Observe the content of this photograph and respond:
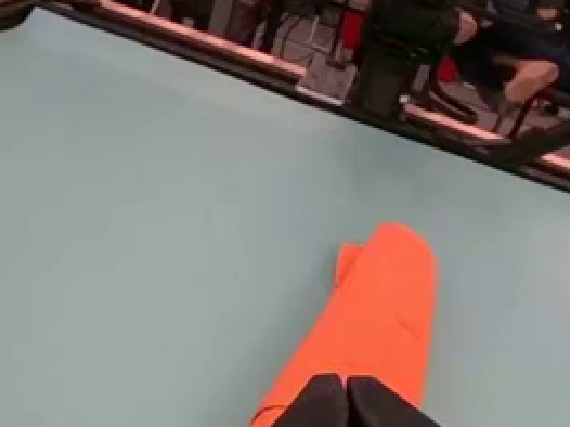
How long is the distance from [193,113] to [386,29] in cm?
20.9

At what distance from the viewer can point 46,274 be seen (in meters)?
0.390

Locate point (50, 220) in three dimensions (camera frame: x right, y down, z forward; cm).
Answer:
(-14.7, 0.5, 43.9)

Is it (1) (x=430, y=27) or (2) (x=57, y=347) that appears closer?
(2) (x=57, y=347)

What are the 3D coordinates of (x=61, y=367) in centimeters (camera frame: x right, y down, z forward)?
(-10.7, 7.4, 32.9)

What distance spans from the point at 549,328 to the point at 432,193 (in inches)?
8.04

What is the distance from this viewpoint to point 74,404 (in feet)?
1.016

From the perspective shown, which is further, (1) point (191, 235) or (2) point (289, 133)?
(2) point (289, 133)

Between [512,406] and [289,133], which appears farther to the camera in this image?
[289,133]

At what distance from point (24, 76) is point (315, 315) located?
0.366 meters

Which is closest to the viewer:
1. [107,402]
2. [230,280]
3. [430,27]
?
[107,402]

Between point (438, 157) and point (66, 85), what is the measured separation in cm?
39.1

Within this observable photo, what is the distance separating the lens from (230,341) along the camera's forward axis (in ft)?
1.263

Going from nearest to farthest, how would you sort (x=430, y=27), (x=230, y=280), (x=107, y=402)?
(x=107, y=402), (x=230, y=280), (x=430, y=27)

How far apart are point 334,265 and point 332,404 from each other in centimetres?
40.4

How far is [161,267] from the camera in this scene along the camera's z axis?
1.407 feet

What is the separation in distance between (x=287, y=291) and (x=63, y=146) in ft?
0.705

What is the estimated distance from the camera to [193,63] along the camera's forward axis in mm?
807

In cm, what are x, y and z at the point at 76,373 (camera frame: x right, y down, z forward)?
(-9.9, 7.6, 32.7)

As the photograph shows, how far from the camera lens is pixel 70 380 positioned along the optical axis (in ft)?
1.060

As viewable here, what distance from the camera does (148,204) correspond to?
494 millimetres

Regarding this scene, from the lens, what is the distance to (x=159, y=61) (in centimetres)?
77.9

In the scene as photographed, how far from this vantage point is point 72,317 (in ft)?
1.196
